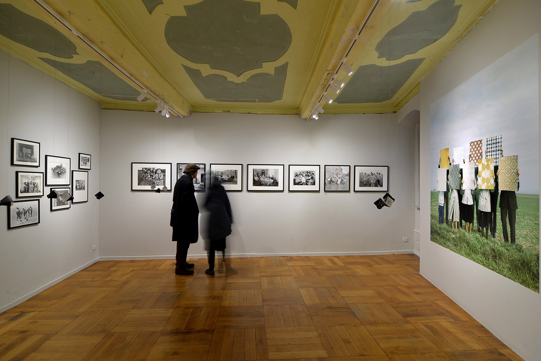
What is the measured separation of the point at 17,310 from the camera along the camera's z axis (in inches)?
130

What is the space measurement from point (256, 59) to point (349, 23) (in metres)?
1.63

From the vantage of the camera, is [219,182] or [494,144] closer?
[494,144]

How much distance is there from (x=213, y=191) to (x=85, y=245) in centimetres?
297

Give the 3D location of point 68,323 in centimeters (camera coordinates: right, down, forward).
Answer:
(-241, 170, 298)

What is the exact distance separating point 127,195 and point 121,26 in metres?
3.67

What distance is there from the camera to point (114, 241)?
218 inches

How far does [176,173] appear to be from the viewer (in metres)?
5.69

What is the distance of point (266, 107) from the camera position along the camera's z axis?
231 inches

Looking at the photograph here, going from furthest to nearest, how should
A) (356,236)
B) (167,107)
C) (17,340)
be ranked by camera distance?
(356,236) → (167,107) → (17,340)

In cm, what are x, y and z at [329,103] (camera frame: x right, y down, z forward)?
(131, -171, 565)

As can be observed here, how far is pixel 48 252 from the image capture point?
13.2 feet

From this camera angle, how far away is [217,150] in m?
5.84

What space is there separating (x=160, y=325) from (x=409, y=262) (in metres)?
4.78

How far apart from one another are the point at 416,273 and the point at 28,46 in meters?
6.89

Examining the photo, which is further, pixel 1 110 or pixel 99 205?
pixel 99 205

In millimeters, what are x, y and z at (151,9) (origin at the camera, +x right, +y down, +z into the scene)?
(-1244, -1791, 2640)

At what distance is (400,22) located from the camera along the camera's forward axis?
9.56 ft

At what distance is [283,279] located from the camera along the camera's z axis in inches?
172

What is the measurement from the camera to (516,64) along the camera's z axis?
2.49 m

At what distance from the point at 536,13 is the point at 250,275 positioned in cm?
480

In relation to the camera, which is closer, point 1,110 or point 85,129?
point 1,110

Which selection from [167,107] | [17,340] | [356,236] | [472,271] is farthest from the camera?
[356,236]
